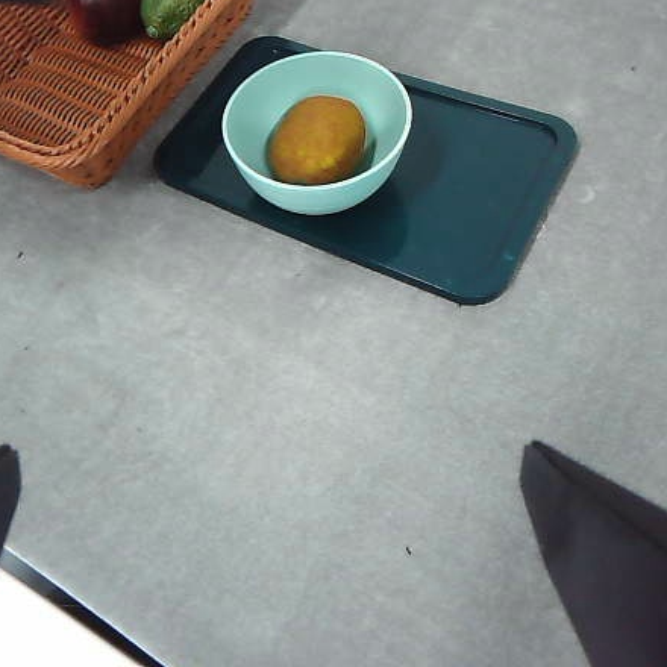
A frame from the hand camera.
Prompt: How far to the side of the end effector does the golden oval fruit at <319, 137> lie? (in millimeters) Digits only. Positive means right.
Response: +31

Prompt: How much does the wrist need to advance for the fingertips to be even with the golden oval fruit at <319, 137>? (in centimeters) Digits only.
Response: 34.5

